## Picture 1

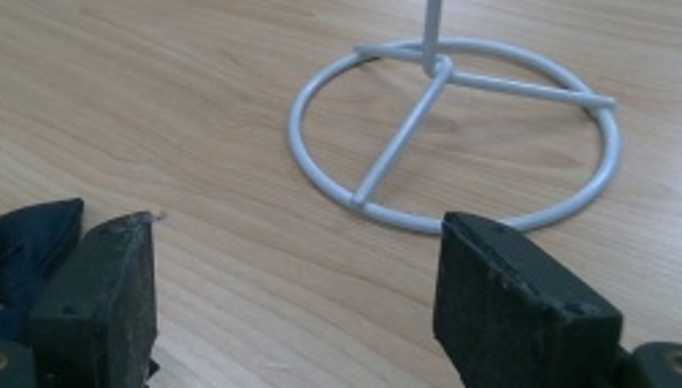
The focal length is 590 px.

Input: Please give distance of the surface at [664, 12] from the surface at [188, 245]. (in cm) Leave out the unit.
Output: 28.2
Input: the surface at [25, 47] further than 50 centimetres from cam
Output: No
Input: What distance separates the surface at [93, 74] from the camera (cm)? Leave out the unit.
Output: 31.1
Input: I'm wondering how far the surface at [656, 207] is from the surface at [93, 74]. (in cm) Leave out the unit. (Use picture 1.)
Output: 27.1
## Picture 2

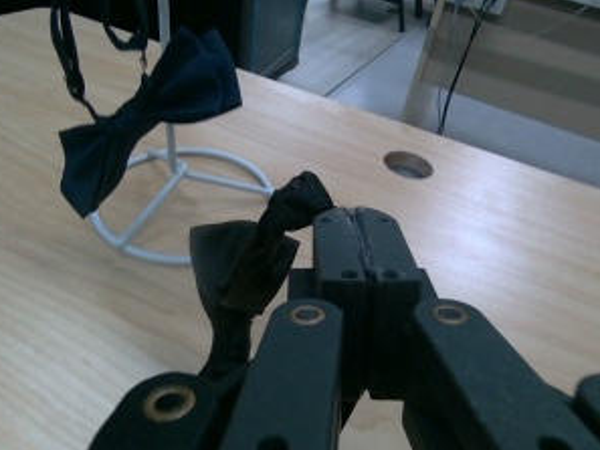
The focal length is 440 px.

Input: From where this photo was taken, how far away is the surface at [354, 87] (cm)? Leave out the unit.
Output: 216.8
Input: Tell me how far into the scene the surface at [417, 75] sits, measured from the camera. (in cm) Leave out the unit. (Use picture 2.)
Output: 148.9
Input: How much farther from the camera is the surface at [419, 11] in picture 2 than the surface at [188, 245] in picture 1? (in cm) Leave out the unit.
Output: 311.1
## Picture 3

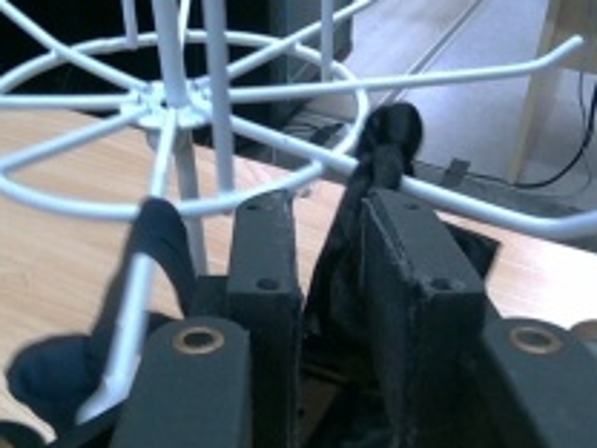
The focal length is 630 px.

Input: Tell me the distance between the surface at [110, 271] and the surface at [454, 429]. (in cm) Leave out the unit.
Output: 35.4
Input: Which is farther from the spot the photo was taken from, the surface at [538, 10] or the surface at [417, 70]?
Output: surface at [538, 10]
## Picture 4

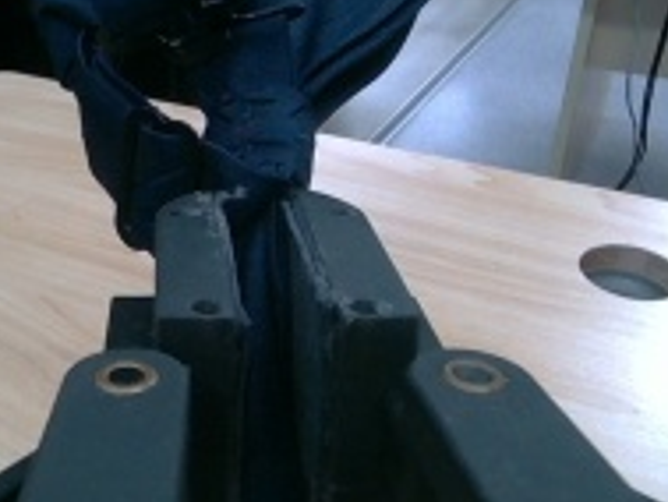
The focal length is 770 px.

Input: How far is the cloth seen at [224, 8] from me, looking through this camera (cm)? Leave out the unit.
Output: 12.5
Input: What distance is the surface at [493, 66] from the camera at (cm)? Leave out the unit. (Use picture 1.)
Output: 30.7
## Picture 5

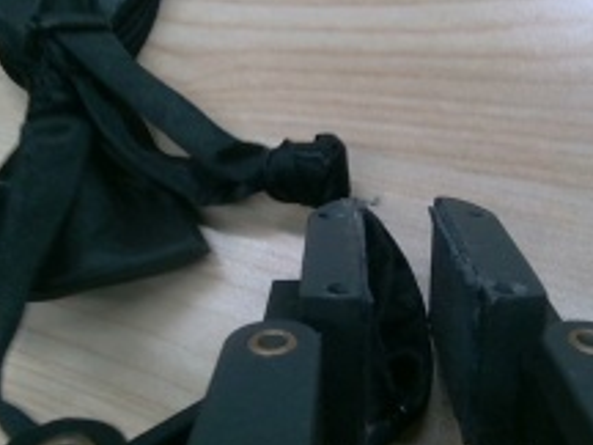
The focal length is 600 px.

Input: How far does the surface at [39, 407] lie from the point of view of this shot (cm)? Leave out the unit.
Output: 12.3
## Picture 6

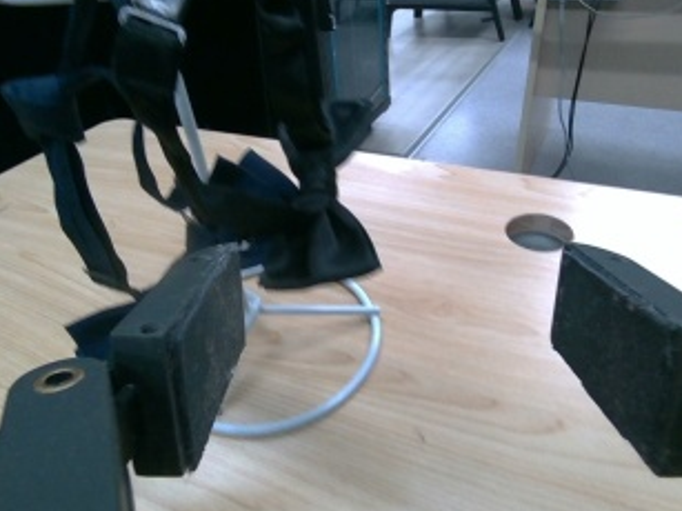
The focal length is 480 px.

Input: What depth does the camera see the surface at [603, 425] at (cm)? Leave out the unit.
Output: 23.5
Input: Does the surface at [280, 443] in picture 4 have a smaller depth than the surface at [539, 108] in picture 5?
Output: Yes
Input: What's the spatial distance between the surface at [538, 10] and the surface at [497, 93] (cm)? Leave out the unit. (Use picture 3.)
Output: 77.7
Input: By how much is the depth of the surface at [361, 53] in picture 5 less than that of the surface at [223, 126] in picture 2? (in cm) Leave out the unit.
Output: 29.1
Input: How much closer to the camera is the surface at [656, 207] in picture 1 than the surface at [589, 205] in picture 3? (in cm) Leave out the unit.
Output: 132.0
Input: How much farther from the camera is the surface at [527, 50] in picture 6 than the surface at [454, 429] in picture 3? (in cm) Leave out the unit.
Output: 261.1
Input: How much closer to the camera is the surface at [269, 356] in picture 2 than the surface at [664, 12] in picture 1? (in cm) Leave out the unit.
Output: 28.2
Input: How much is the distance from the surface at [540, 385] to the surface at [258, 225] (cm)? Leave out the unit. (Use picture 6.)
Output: 17.4
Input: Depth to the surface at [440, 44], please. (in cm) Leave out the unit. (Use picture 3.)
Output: 226.7
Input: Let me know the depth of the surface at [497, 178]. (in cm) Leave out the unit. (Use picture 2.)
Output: 43.1
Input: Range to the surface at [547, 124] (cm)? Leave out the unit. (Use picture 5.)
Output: 12.4
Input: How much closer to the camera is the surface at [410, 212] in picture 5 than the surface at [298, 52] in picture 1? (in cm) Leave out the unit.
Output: 19.9
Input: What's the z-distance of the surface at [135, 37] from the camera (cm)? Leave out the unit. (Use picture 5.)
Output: 15.5
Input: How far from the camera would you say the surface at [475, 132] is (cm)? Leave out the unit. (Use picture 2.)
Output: 200.4
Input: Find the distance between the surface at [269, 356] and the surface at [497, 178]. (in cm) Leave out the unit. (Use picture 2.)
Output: 42.6
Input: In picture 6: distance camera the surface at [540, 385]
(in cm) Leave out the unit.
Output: 25.7
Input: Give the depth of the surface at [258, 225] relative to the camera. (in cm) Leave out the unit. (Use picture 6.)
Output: 20.1
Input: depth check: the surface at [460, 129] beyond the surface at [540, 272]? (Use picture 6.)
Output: Yes
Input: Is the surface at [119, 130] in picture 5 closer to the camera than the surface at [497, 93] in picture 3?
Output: Yes
